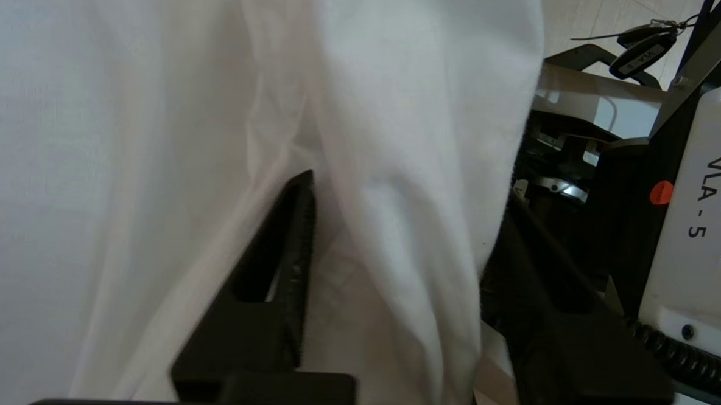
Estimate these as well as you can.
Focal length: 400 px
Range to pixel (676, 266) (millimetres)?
Its depth is about 252 millimetres.
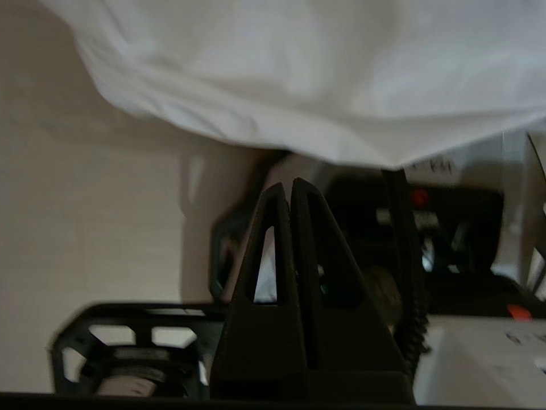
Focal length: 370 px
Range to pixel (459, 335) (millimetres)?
Its depth is about 304 millimetres.
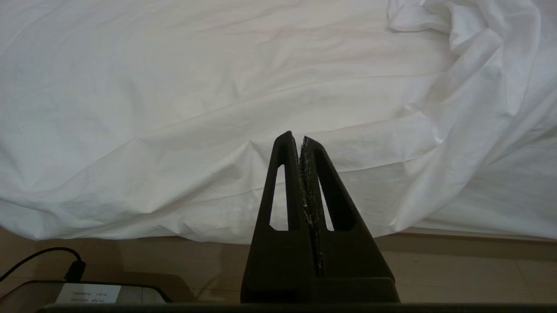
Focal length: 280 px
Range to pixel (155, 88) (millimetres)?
Its depth is about 317 millimetres.
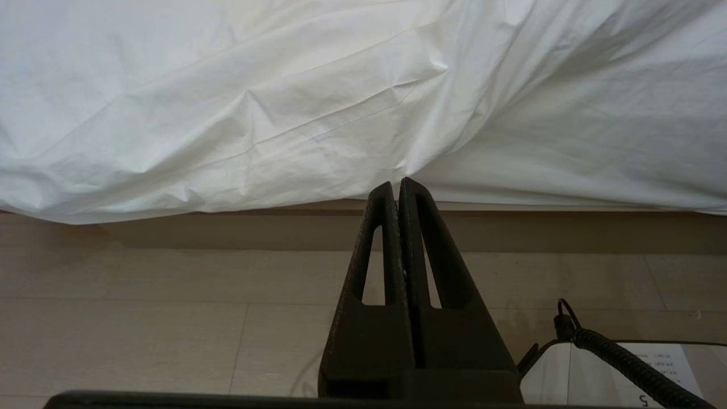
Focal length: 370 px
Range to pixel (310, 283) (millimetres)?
Its depth is about 847 millimetres.
